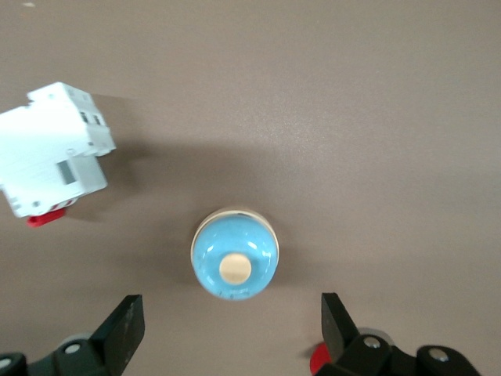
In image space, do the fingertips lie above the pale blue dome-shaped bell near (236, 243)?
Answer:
No.
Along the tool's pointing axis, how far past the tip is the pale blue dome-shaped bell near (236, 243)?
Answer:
32 mm.
